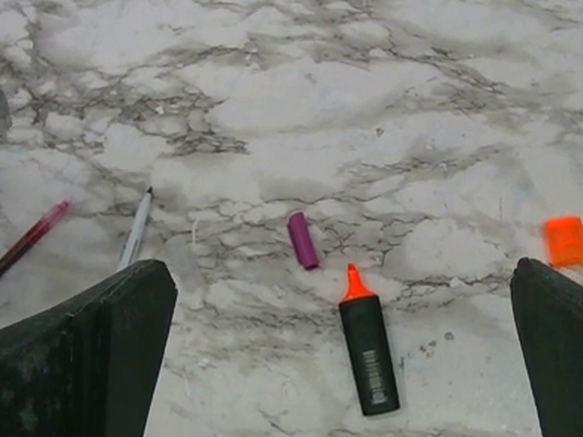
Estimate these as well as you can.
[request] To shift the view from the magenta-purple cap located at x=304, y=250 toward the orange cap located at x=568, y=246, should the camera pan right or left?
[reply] right
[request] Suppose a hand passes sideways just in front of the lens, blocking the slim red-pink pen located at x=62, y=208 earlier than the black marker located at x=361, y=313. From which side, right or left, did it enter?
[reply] left
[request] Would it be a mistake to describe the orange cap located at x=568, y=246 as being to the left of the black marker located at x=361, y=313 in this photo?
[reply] yes
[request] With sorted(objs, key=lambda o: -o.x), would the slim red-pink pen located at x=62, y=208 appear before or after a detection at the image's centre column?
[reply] after
